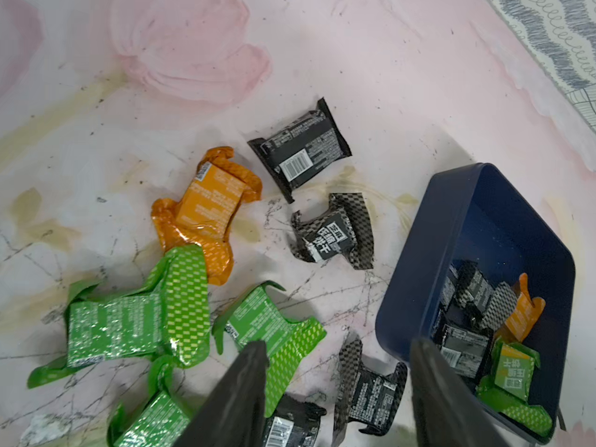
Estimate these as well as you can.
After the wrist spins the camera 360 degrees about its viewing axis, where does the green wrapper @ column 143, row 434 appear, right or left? left
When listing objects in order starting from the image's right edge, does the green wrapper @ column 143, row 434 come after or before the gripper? after
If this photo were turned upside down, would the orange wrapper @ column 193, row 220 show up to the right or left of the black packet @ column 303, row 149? right
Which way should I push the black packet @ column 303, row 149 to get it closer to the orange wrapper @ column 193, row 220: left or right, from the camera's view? left
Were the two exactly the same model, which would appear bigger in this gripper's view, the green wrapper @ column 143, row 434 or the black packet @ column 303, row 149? the green wrapper
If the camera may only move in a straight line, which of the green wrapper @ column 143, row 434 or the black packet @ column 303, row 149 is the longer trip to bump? the black packet
